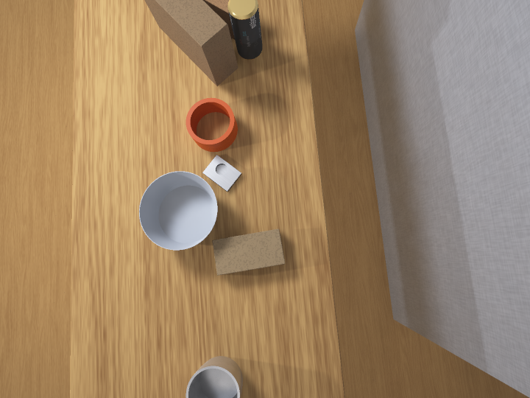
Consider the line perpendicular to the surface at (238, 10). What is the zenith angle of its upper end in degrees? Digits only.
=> 1
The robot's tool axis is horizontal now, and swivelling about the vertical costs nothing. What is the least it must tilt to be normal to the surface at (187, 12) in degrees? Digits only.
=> 90
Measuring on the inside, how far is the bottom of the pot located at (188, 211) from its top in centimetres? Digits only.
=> 5.9
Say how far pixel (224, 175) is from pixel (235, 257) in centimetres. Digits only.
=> 16.3
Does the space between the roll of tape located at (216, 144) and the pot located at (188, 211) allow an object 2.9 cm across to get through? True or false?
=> true
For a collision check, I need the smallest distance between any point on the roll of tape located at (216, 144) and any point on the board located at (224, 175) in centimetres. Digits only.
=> 0.8
